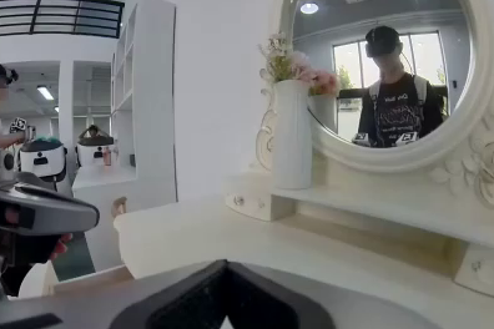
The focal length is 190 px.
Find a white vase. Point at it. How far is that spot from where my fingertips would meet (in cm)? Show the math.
Where the fingertips would meet: pixel (221, 260), depth ≈ 10.7 cm
White vase: pixel (292, 167), depth ≈ 39.6 cm
Forward = object depth - fingertip depth = 39.6 - 10.7 = 28.9 cm
Right of the fingertips ≈ 13.6 cm
Down from the fingertips ≈ -6.2 cm
Distance = √(forward² + right² + down²) = √(28.9² + 13.6² + (-6.2)²) = 32.5 cm
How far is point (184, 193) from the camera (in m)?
1.113
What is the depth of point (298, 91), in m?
0.371
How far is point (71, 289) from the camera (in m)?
0.274
